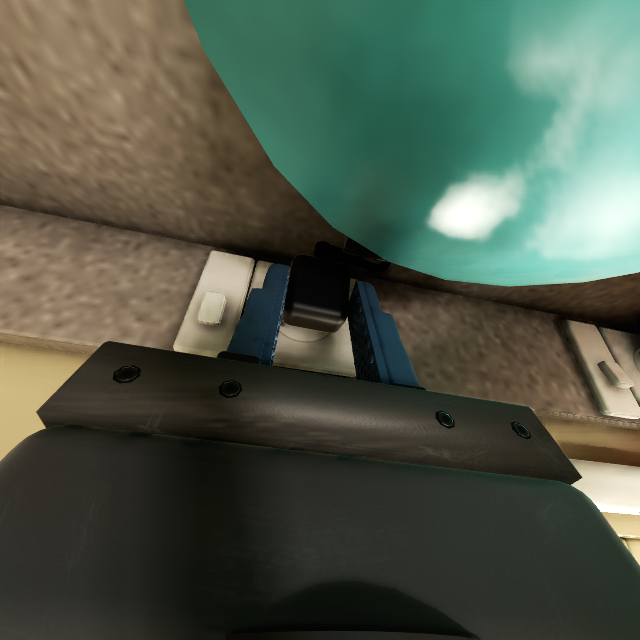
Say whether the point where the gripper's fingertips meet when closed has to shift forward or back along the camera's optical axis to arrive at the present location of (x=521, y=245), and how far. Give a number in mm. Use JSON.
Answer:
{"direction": "back", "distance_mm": 78}

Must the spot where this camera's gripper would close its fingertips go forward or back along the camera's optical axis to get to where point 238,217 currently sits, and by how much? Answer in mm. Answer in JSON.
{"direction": "forward", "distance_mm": 47}

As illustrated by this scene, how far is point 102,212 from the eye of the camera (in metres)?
0.20

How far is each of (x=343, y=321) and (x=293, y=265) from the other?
42mm

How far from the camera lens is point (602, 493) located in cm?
15.5

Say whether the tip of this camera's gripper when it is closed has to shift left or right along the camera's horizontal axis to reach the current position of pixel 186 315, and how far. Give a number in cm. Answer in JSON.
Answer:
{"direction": "left", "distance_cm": 8.7}

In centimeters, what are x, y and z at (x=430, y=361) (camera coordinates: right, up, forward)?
(8.5, -3.2, 20.9)

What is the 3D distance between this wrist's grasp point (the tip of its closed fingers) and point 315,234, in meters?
0.07

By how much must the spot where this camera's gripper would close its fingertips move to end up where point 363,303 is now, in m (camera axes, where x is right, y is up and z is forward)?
(0.021, -0.010, -0.023)

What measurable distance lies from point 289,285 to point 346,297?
0.105ft

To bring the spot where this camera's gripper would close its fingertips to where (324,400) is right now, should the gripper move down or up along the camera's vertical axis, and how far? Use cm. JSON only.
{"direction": "down", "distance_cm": 3.6}

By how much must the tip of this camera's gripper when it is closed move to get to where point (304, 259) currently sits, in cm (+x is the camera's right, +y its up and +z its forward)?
(-0.9, 1.7, 0.2)

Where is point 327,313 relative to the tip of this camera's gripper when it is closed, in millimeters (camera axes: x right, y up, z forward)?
(4, -14, -8)

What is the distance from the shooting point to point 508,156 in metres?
0.06

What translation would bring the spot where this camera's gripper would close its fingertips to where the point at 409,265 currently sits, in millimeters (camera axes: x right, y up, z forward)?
(36, 4, -44)

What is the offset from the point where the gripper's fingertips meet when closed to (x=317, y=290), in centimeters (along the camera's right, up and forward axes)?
(-0.1, -0.2, -0.4)

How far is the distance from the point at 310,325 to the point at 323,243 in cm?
5.3

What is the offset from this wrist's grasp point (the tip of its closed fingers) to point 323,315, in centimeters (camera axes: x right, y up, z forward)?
(0.2, -1.5, -0.7)

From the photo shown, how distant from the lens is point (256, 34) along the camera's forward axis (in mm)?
51

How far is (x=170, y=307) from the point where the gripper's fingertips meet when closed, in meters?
0.11
